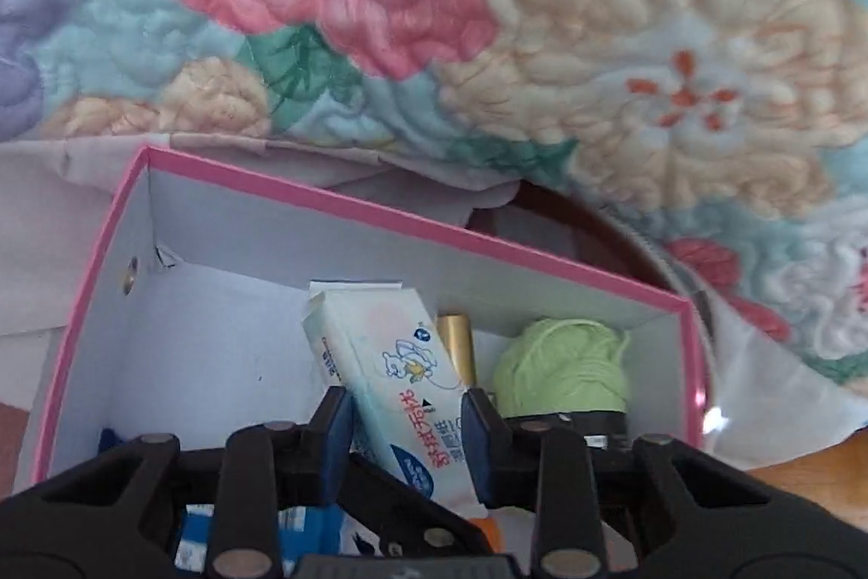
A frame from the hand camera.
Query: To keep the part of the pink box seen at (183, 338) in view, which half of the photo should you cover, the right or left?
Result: right
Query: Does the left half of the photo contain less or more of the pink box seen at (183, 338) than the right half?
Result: more
